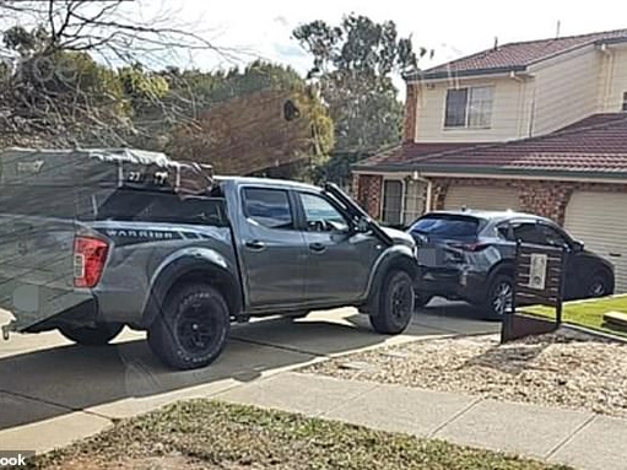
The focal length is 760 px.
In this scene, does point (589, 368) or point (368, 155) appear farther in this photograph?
point (368, 155)

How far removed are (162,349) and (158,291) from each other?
1.85 ft

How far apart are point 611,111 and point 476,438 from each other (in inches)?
712

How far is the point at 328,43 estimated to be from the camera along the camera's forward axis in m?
37.6

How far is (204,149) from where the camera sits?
1770 centimetres

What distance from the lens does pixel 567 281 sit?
1294 cm

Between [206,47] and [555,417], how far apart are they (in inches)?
293

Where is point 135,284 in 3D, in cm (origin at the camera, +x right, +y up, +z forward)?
(-151, -42, 653)

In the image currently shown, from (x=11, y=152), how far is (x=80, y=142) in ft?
16.5

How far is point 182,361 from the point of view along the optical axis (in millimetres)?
6960

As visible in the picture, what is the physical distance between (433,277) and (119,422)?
21.4 feet

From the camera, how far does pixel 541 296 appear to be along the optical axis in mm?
8851

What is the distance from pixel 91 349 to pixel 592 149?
13.3 meters

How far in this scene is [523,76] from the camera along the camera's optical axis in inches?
800

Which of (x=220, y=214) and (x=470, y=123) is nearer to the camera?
(x=220, y=214)

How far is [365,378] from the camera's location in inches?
264

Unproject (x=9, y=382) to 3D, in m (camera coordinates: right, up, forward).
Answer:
(-2.56, -1.24, 6.48)

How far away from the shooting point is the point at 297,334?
9090 millimetres

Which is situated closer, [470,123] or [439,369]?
[439,369]

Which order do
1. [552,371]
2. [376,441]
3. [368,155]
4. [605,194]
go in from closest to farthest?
[376,441], [552,371], [605,194], [368,155]

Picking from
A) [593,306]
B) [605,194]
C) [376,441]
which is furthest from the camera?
[605,194]

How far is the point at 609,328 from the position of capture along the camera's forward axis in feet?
29.4

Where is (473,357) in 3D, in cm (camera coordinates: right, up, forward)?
(159, -122, 757)
